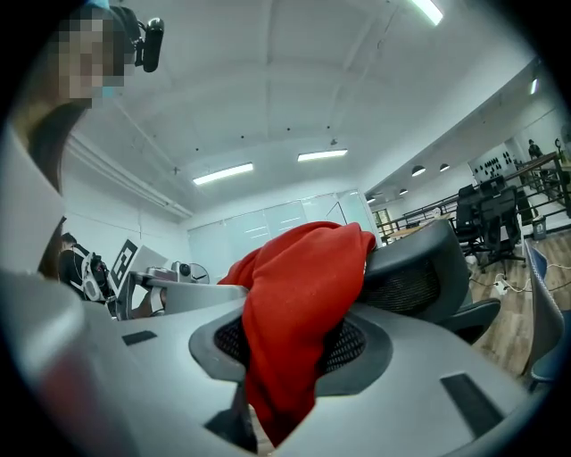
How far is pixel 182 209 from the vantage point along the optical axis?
286.3 centimetres

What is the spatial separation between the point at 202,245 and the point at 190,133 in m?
2.788

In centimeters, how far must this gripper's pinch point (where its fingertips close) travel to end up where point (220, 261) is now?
378.4

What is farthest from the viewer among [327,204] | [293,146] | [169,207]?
[327,204]

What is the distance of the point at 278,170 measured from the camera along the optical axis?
398.6cm

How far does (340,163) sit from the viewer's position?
14.295ft

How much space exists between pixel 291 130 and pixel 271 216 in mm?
2314

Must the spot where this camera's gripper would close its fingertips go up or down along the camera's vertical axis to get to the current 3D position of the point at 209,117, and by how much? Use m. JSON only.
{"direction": "up", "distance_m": 2.202}

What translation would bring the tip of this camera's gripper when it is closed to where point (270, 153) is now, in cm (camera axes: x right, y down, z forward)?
(-43.5, -202.2, 313.5)

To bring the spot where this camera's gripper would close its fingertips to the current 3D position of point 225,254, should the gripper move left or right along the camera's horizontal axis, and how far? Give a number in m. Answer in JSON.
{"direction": "left", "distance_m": 1.666}

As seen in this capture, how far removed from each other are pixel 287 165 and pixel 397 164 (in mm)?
3075

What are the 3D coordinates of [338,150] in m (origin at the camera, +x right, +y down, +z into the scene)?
(1.166, -1.788, 2.732)

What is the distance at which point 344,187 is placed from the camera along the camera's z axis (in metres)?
4.228

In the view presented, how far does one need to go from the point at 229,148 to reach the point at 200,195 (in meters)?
1.796

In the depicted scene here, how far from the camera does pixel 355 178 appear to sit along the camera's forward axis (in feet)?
14.416

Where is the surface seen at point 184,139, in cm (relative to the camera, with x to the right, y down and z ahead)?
(-221.2, -189.8, 215.0)

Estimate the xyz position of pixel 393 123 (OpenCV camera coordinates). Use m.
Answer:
(2.636, -2.625, 2.339)

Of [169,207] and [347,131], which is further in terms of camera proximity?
[347,131]

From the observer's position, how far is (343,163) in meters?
4.380

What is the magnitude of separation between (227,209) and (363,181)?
4481mm

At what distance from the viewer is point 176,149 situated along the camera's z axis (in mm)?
2270

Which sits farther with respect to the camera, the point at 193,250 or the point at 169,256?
the point at 193,250

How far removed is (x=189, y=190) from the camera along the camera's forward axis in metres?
3.294

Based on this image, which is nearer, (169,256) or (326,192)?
(169,256)

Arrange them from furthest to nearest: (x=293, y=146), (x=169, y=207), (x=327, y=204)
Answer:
(x=327, y=204)
(x=293, y=146)
(x=169, y=207)

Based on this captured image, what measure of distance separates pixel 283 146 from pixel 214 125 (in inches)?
66.64

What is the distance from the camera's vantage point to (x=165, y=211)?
9.538 feet
